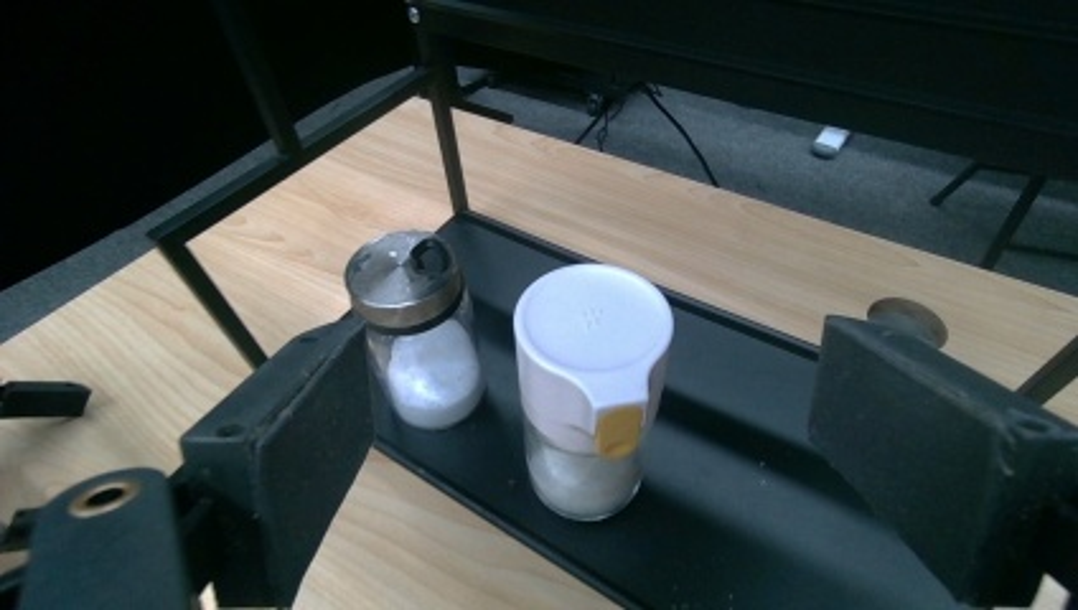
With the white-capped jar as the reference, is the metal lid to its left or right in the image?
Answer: left
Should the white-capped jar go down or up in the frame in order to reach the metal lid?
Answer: up
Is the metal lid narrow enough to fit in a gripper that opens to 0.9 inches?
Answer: no
